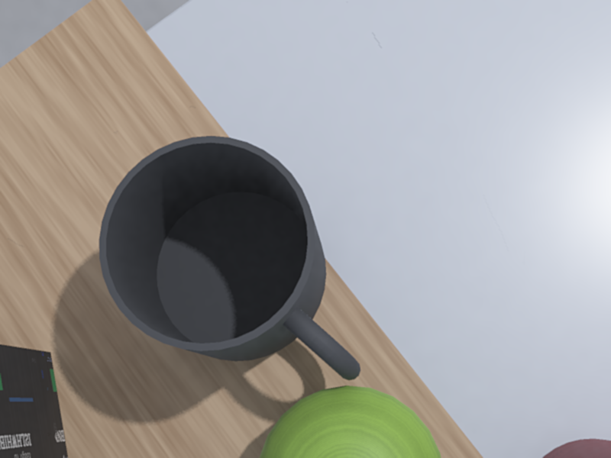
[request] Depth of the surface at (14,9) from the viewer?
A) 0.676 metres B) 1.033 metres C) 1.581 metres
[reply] A
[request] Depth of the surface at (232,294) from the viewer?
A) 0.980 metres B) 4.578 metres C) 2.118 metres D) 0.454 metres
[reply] D
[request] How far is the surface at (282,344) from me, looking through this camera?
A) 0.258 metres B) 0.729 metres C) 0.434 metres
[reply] C
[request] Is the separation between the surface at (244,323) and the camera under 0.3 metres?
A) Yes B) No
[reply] B
